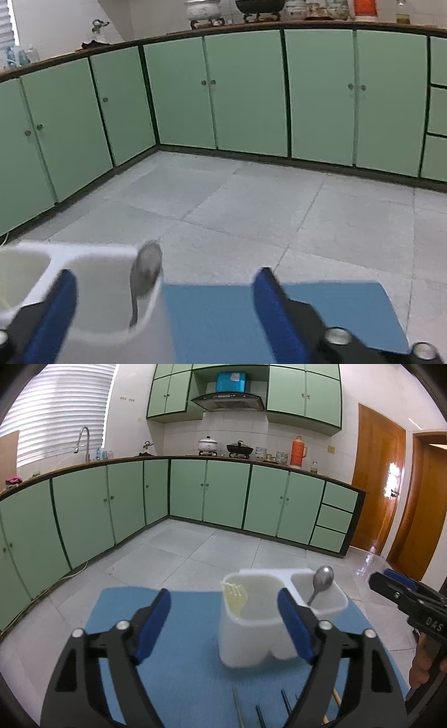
A string stretched from the metal spoon at pixel x=147, y=268 to pixel x=289, y=51 would measure 1.54 m.
Measured from the camera, pixel x=185, y=71 is 1.84 m away.
Pixel x=289, y=51 appears at a camera distance of 1.50 m.
The estimated depth of pixel x=143, y=86 from the camera is 2.00 m.
Depth-wise, of pixel x=302, y=72 and the metal spoon at pixel x=147, y=268, the nearer is the metal spoon at pixel x=147, y=268.
The camera sees pixel x=280, y=96 at a depth of 1.64 m.
The image puts pixel x=425, y=229 at a depth of 1.17 m.
The distance from the camera to pixel x=317, y=185 comes out to 1.59 m.
